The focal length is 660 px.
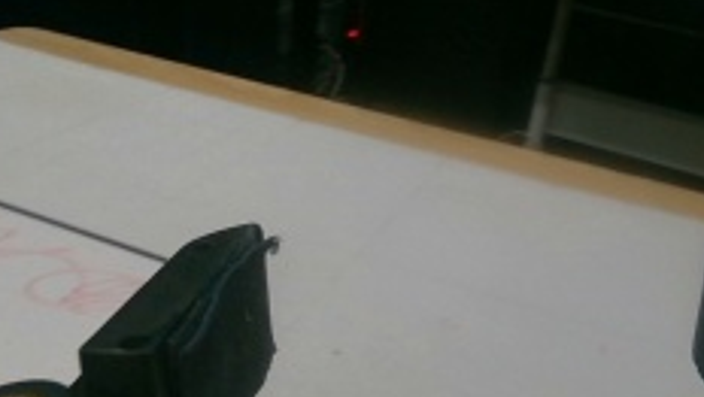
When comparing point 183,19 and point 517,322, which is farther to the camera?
point 183,19

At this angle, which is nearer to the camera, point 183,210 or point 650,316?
point 650,316

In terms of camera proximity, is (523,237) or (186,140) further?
(186,140)

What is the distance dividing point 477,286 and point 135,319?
27.9 cm

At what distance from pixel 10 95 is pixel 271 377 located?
0.365m

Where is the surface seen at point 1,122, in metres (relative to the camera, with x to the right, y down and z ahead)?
(-0.233, -0.050, 0.479)

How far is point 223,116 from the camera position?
1.690 feet

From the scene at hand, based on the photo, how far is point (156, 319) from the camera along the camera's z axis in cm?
7.2

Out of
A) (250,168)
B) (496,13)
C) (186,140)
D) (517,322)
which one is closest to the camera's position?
(517,322)

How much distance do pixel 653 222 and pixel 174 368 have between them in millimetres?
402

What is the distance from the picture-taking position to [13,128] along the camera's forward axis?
47.4 cm

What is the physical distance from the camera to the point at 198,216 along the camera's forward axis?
38.2 cm

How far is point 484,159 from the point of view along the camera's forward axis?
513 millimetres

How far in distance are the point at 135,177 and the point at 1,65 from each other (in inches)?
9.33

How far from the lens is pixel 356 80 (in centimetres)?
211.5

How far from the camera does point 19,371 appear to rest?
264 mm

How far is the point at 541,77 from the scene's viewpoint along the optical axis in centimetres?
167.8

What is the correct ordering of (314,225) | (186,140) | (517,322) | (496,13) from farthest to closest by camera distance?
(496,13) > (186,140) > (314,225) > (517,322)

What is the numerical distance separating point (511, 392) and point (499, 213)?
6.30 inches

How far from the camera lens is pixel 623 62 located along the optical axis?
1609 mm

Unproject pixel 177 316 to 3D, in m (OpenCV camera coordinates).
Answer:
(-0.018, 0.013, 0.073)

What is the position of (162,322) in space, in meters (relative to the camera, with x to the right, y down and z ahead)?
(-0.020, 0.013, 0.071)

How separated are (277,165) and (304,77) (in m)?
1.607
